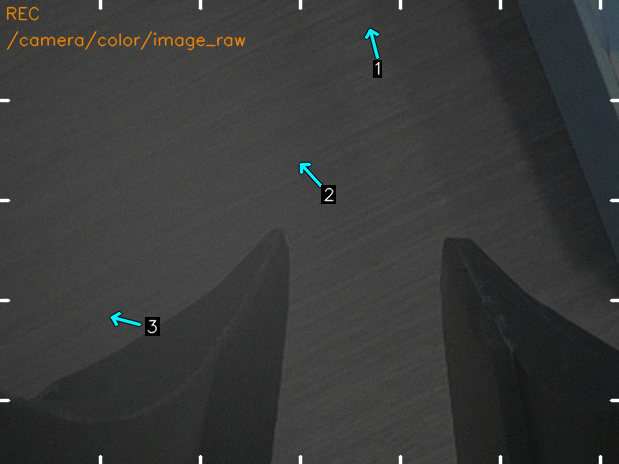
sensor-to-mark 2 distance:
22.7 centimeters
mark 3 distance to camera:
24.1 centimeters
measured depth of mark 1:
21.7 centimeters
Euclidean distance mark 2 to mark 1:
4.6 centimeters
